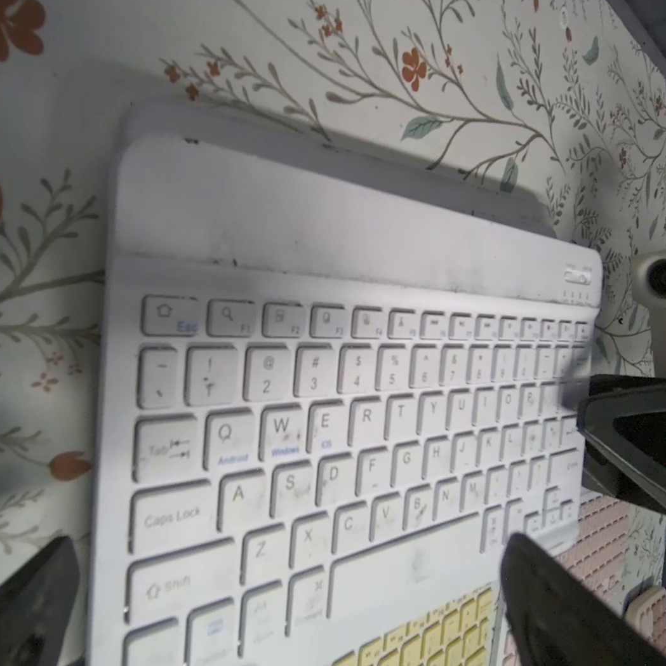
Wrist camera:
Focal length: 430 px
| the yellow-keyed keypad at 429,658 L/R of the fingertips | Right |
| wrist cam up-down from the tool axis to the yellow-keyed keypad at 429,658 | 16.6cm down |
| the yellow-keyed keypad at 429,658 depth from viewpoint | 22.6cm |
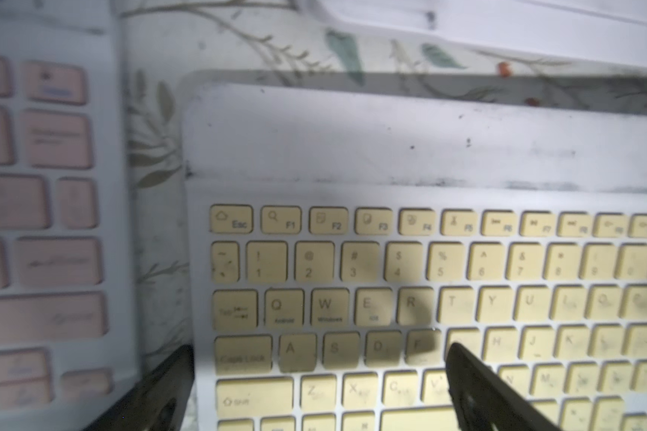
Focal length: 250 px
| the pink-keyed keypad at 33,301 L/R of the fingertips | Left |
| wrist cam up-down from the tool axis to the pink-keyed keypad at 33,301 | 2.9cm up |
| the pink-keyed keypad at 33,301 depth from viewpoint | 8.0cm |
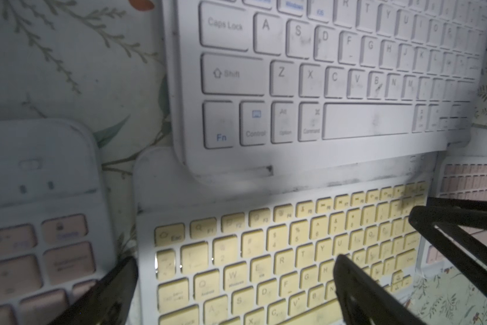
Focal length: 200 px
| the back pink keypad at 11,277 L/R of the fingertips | Left |
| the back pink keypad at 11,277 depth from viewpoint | 7.8cm |
